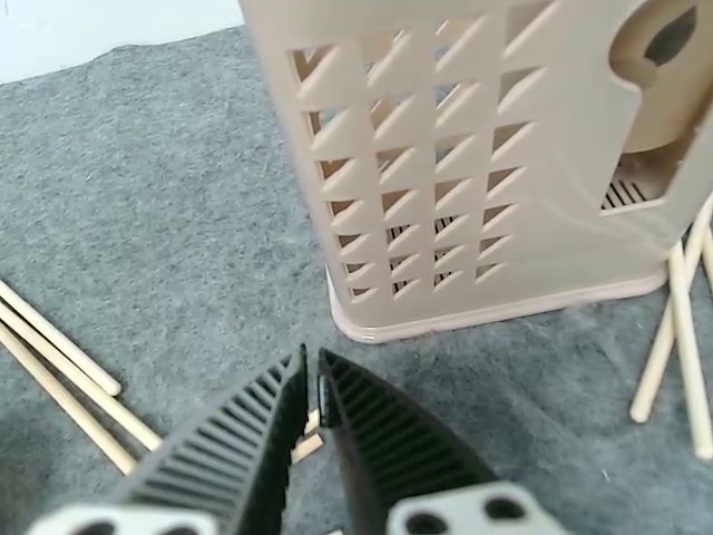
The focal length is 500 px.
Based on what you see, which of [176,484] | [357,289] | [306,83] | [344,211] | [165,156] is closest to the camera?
[176,484]

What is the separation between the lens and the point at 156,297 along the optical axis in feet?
0.760

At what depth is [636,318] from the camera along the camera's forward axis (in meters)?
0.184

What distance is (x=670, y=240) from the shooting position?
175 mm

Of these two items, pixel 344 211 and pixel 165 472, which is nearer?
pixel 165 472

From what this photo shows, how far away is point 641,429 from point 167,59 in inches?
13.24

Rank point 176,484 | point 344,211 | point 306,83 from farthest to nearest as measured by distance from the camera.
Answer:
1. point 344,211
2. point 306,83
3. point 176,484

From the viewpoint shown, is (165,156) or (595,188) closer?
(595,188)

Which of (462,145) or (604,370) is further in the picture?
(604,370)

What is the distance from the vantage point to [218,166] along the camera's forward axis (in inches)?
10.64

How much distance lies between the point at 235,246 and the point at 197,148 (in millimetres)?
78

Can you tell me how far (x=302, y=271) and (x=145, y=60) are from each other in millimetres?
216

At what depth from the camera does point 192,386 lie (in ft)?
0.671

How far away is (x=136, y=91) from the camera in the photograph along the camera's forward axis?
1.058 feet

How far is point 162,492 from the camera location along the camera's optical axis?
0.269 feet

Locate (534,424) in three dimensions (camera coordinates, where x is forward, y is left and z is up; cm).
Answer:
(17.2, -6.1, -5.2)

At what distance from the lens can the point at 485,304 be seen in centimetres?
19.2

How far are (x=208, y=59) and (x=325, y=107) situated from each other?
0.248 m

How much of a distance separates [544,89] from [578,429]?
0.112 meters

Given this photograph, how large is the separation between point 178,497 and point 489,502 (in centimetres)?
4.8

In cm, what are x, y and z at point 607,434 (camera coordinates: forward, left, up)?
(16.7, -8.4, -5.4)

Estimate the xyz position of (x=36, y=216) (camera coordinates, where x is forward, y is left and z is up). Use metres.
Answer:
(0.274, 0.173, 0.030)

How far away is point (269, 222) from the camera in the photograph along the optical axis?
0.797ft
